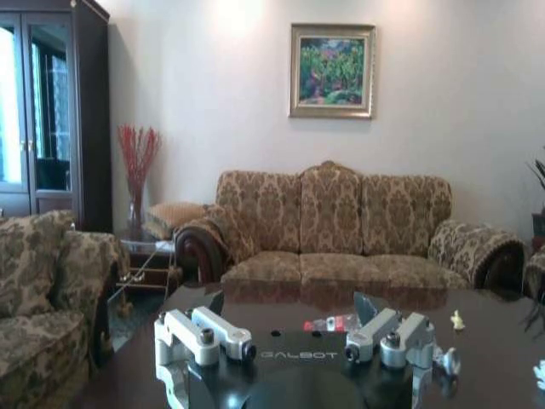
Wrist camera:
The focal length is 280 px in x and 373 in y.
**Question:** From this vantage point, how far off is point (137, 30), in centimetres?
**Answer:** 270.4

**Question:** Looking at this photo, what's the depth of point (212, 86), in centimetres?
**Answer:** 269.4

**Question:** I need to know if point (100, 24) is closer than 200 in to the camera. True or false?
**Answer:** true

